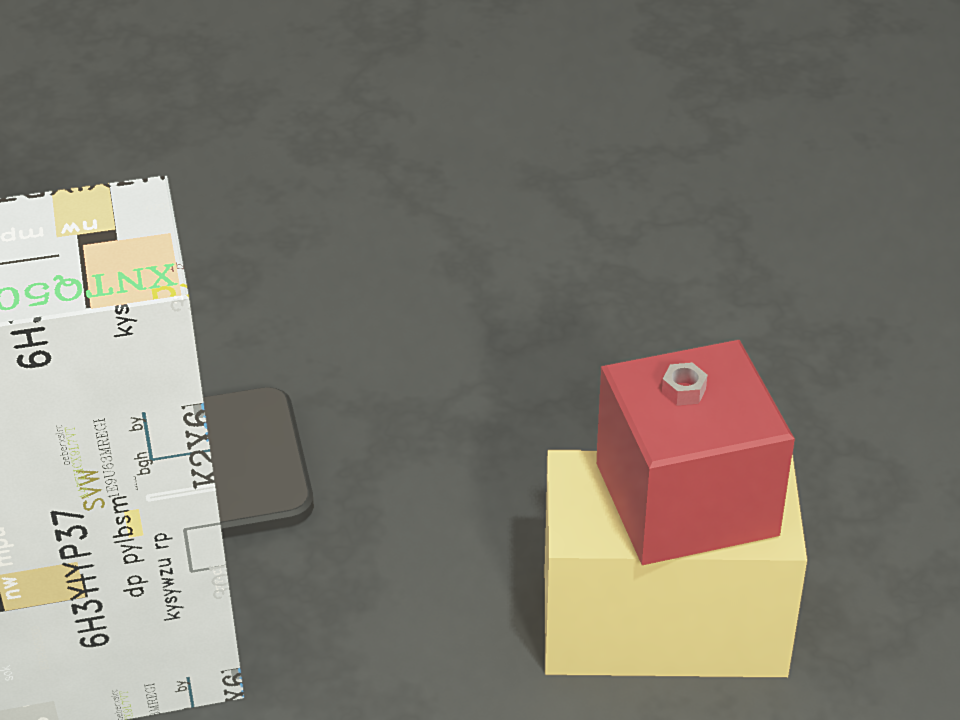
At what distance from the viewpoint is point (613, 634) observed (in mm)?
687

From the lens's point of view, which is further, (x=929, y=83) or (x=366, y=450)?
(x=929, y=83)

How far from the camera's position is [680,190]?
908 mm

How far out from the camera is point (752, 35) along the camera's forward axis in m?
1.001

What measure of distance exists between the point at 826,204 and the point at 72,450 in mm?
425

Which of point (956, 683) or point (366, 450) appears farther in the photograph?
point (366, 450)

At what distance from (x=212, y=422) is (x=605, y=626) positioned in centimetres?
19.4

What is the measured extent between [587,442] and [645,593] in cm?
12.6

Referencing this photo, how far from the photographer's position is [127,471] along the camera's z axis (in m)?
0.608

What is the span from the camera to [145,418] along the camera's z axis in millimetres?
595

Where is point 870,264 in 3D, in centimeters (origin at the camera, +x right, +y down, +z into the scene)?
(17.2, -4.2, 86.8)

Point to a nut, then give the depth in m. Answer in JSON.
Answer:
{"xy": [684, 376], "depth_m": 0.648}

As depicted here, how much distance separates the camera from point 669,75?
97.5 centimetres

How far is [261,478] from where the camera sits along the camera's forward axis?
0.762 m

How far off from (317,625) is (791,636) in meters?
0.171

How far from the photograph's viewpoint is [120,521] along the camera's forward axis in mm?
622

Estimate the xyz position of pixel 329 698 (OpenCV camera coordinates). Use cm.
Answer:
(-5.3, 11.9, 69.5)

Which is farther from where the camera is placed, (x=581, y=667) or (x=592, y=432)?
(x=592, y=432)
